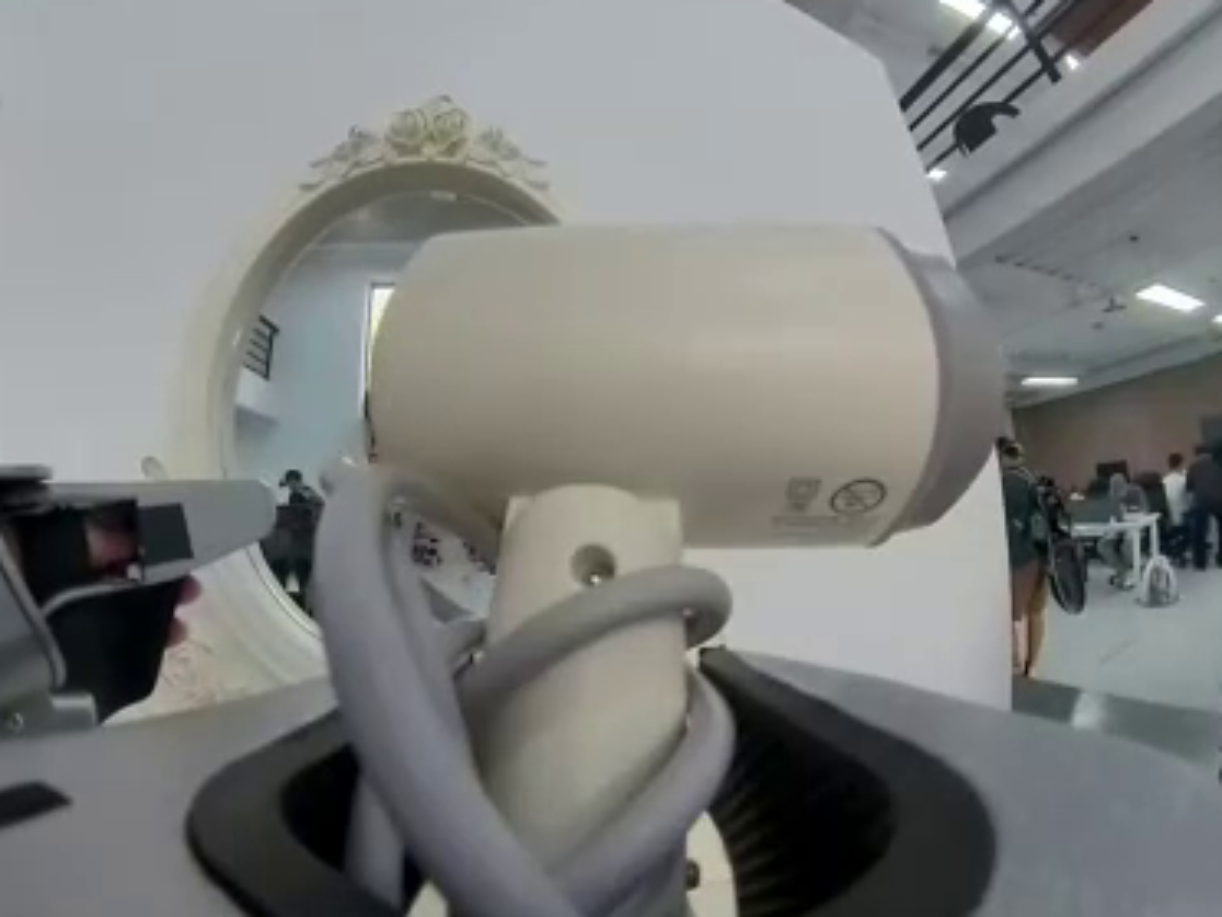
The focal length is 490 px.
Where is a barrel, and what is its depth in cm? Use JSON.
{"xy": [658, 386], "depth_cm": 9.2}
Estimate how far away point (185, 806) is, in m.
0.043
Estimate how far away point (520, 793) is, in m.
0.071
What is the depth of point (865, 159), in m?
0.771
